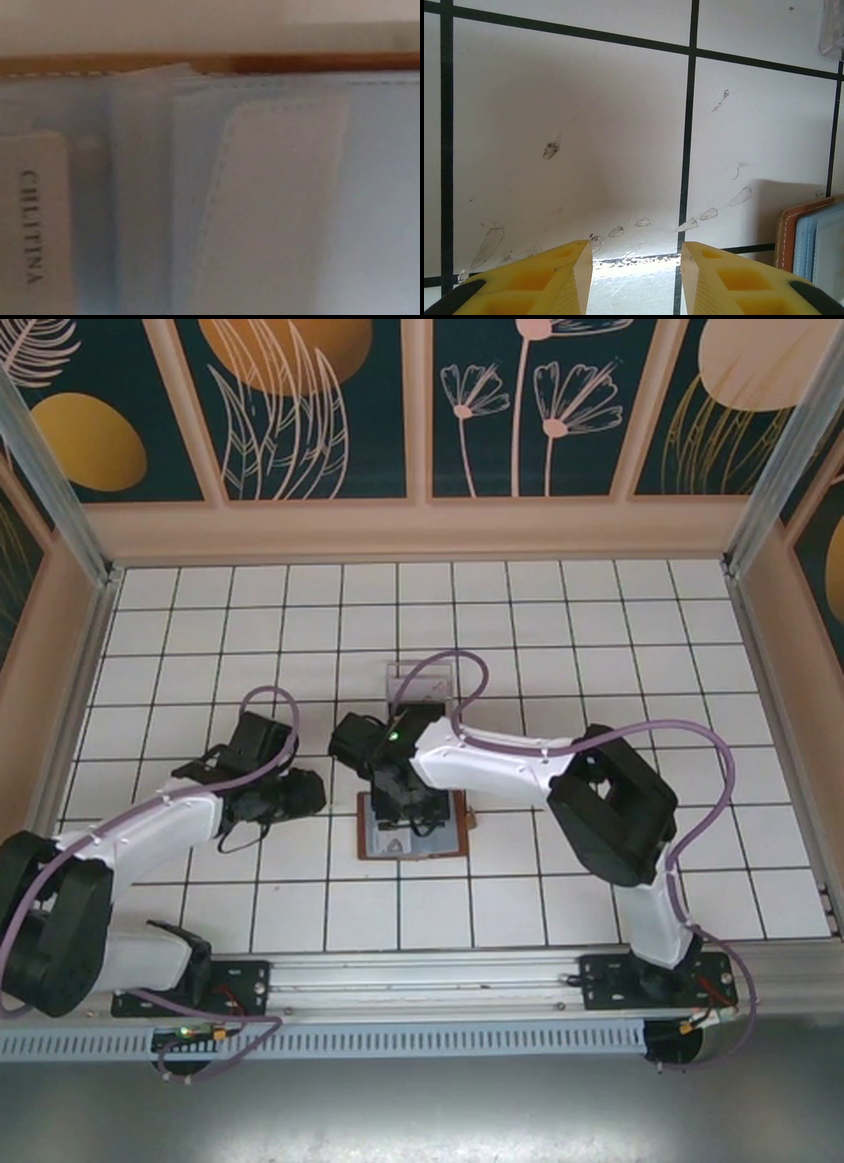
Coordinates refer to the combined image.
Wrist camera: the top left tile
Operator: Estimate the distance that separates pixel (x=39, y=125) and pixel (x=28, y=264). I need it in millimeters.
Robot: 21
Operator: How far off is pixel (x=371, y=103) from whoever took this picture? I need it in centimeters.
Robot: 9.5
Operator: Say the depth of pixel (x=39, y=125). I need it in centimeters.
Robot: 8.9
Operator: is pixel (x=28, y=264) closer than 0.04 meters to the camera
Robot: nope
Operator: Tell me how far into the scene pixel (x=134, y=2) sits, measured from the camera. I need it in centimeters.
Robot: 9.7
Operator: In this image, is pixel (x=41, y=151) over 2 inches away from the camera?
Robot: yep
